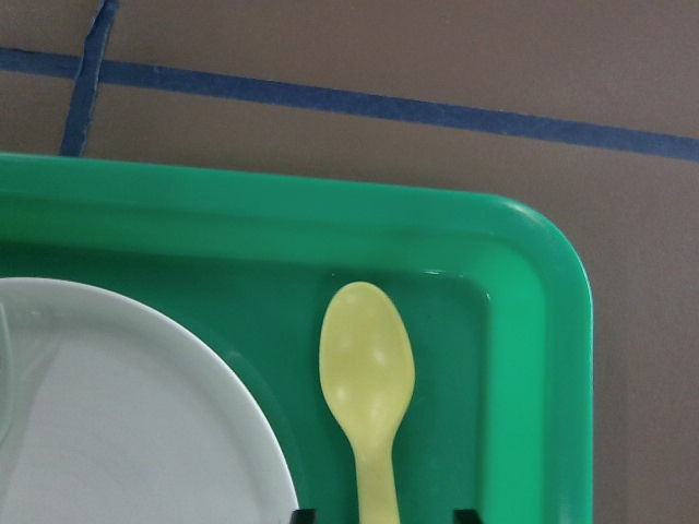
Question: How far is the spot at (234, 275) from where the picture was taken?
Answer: It's about 18.7 cm away.

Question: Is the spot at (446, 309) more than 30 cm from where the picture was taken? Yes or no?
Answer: no

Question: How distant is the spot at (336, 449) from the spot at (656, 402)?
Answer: It's about 12.4 cm.

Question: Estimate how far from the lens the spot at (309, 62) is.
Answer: Approximately 20.7 cm.

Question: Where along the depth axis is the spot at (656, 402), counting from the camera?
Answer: Estimated at 19.5 cm.

